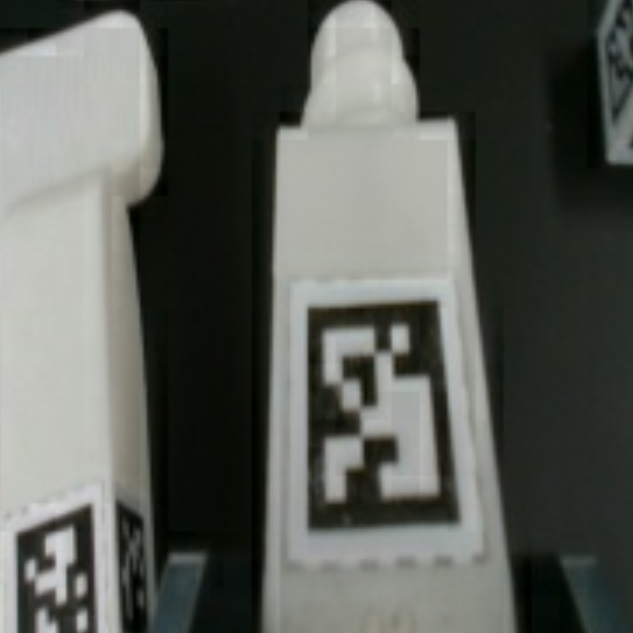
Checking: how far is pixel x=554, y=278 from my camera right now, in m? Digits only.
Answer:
0.179
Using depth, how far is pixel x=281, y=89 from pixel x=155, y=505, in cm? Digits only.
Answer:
9.1
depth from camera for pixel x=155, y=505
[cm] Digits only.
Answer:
17.4
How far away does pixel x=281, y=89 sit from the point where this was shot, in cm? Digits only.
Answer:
20.0
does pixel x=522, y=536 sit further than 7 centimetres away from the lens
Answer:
Yep.
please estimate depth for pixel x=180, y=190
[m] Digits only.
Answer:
0.194
